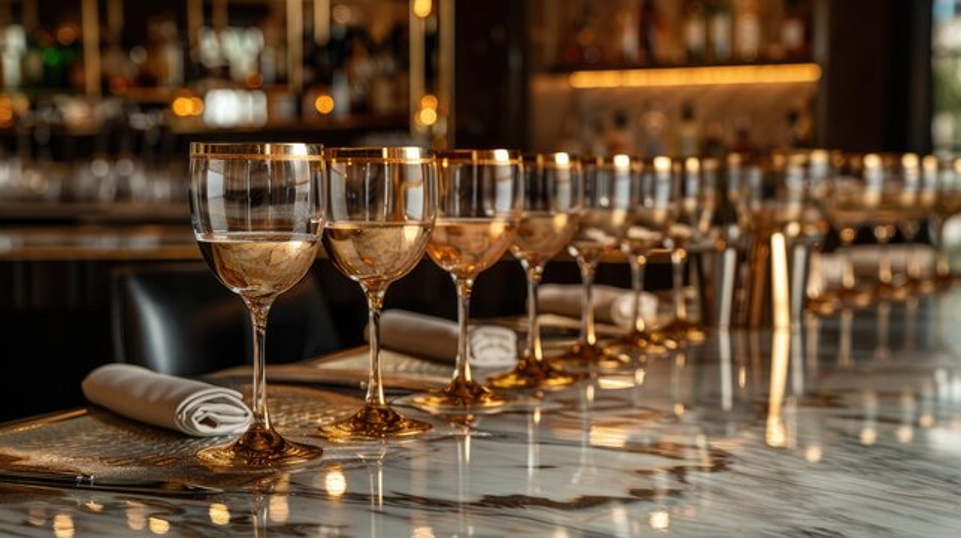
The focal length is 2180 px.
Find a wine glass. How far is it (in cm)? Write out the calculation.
Position in the image: (256, 257)
Endpoints: (256, 144), (262, 467)
Size in the image = √((262 - 256)² + (467 - 144)²) = 323 px
Physical size ≈ 19.5 cm
Distance from the camera = focal length · physical size / size in the image = 2180 · 19.5 / 323 = 131.6 cm
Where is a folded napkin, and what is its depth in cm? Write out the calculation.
Position in the image: (168, 401)
Endpoints: (84, 381), (250, 420)
Size in the image = √((250 - 84)² + (420 - 381)²) = 171 px
Physical size ≈ 11.2 cm
Distance from the camera = focal length · physical size / size in the image = 2180 · 11.2 / 171 = 142.8 cm
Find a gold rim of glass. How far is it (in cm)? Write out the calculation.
Position in the image: (256, 151)
Endpoints: (190, 150), (322, 151)
Size in the image = √((322 - 190)² + (151 - 150)²) = 132 px
Physical size ≈ 7.9 cm
Distance from the camera = focal length · physical size / size in the image = 2180 · 7.9 / 132 = 130.5 cm
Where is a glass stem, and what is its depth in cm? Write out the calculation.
Position in the image: (259, 360)
Endpoints: (259, 298), (260, 428)
Size in the image = √((260 - 259)² + (428 - 298)²) = 130 px
Physical size ≈ 8.0 cm
Distance from the camera = focal length · physical size / size in the image = 2180 · 8.0 / 130 = 134.2 cm
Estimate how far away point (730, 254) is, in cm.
213.5
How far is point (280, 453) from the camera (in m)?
1.335
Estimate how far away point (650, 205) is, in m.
1.847
